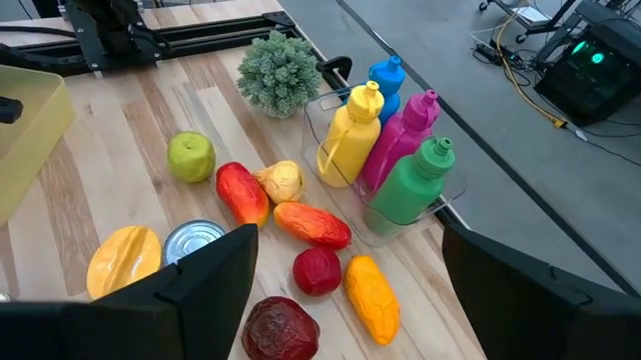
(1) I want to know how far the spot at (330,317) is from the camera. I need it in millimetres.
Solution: About 449 millimetres.
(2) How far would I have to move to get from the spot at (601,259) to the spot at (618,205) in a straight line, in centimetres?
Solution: About 51.5 centimetres.
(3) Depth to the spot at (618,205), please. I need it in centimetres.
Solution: About 199.9 centimetres.
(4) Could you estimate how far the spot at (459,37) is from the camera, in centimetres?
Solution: About 275.4 centimetres.
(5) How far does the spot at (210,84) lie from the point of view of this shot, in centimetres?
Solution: About 65.0 centimetres.
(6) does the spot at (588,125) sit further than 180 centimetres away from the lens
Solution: Yes.
